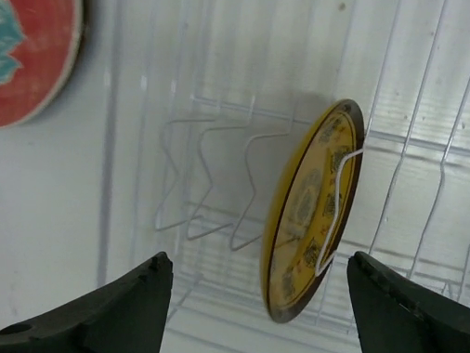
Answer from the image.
If the robot grabbed at the view's centre and missed the dish rack at (446, 60), which way should the next attempt move, left or right? Right.
If the camera rolled a half turn around its lens axis, which side of the image would the dish rack at (446, 60) be on, left or right? Left.
